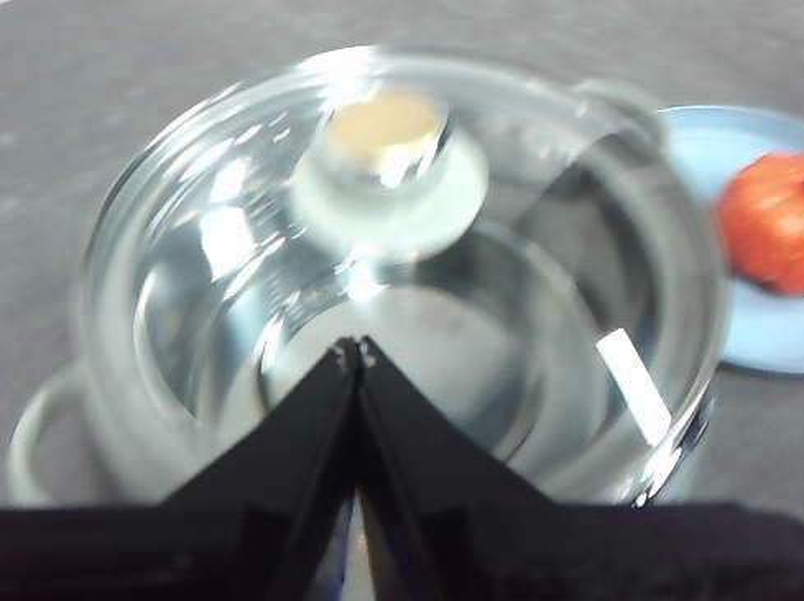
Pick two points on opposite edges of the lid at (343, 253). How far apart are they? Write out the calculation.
Real span ≈ 24.1 cm
Endpoints: (100, 218), (718, 307)
Span in the image = √((718 - 100)² + (307 - 218)²) = 624 px
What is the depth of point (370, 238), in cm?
25.1
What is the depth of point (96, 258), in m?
0.300
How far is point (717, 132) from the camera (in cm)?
50.1
